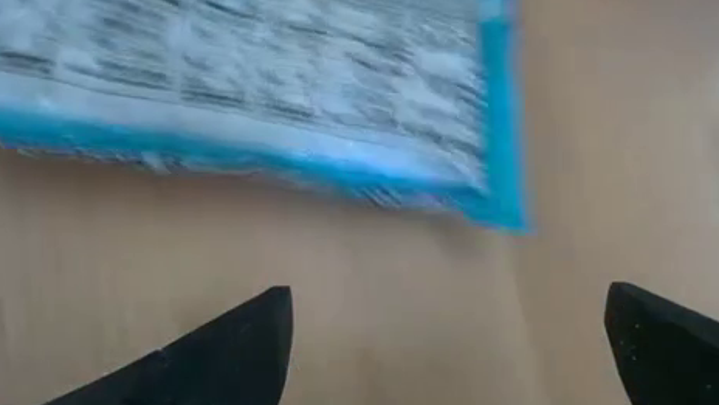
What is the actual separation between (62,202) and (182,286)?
0.04 m

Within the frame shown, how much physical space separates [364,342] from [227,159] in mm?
59

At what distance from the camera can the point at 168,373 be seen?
6.9cm

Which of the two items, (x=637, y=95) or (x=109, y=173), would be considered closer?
(x=109, y=173)

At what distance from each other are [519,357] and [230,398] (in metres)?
0.09

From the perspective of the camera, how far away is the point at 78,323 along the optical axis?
0.12m

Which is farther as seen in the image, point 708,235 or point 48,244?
point 708,235

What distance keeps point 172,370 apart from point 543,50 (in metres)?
0.16

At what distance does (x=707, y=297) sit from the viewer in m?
0.16

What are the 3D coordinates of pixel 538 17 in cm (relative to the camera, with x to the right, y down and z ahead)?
(6.5, -6.6, 17.9)

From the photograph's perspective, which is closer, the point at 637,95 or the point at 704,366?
the point at 704,366

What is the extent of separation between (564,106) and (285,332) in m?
0.13

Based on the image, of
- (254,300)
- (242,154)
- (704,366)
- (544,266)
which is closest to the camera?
(704,366)

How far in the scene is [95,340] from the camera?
0.397ft

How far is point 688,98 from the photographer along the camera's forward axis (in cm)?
18.4

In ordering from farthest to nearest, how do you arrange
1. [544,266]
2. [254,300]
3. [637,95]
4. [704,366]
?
1. [637,95]
2. [544,266]
3. [254,300]
4. [704,366]

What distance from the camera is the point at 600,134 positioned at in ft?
0.56

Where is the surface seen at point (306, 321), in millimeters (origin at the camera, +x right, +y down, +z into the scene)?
(-14, 31, 132)

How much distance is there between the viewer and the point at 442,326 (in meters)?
0.14

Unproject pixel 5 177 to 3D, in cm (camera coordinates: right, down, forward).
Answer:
(-8.4, -0.6, 12.8)

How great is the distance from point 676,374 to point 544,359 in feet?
0.22

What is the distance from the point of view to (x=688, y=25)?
0.20m

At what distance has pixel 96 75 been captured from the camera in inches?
4.47
